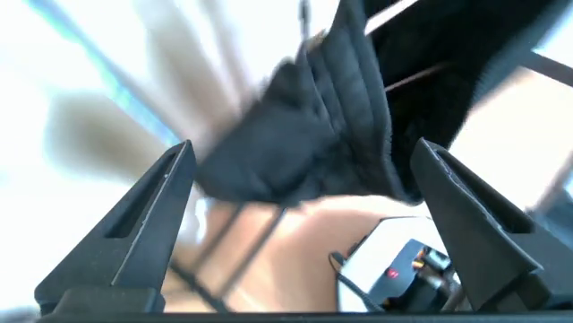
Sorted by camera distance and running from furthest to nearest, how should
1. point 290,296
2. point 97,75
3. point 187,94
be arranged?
1. point 290,296
2. point 187,94
3. point 97,75

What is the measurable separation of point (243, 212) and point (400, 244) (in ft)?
2.187

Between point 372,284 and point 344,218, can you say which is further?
point 344,218

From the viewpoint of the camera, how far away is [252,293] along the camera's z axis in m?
1.184

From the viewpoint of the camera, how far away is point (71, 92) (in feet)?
1.687

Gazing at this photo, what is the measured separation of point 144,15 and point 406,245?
962 mm

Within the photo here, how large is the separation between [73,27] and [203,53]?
301 mm

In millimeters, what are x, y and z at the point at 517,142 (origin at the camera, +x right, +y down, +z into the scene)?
(1062, -90, 1309)

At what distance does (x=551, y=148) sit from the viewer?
128.2cm

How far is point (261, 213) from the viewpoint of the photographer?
1289 millimetres

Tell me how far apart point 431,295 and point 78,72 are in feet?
3.567

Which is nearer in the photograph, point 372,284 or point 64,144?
point 64,144

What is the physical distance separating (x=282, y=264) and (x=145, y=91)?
87.1 centimetres

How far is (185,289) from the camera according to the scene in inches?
47.88

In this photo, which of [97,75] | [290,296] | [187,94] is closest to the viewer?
[97,75]

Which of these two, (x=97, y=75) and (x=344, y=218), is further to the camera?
(x=344, y=218)

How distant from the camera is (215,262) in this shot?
4.085ft

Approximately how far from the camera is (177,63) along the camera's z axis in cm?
68.1

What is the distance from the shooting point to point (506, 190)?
1.234m

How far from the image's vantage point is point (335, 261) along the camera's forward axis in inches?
46.53

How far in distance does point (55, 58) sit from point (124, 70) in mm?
120

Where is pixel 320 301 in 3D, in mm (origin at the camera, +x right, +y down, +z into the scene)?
(147, 548, 1144)

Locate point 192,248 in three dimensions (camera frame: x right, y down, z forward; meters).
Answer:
(-0.398, 0.380, 1.273)
